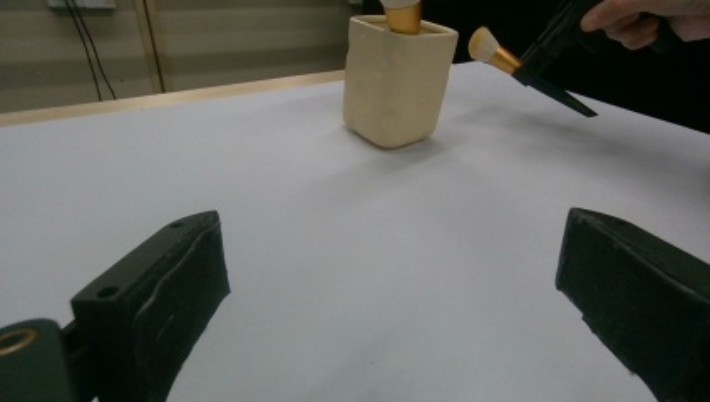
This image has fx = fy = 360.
<question>Compared to the surface at [493, 342], how much farther from the lens is the surface at [186, 166]?</question>
<answer>11.0 centimeters.</answer>
<question>Does the camera see the surface at [275, 34] from a shorter distance than the surface at [521, 104]? (Y/N)</question>
<answer>N.</answer>
<question>Looking at this photo, what's the depth of the surface at [578, 365]?</question>
<answer>18.7 centimeters.</answer>
<question>Out of the surface at [81, 44] and the surface at [618, 253], which one is the farther away?</question>
<answer>The surface at [81, 44].</answer>
<question>Give the 3D distance separating the surface at [275, 34] and the surface at [81, 44].</question>
<answer>71.8 centimeters.</answer>
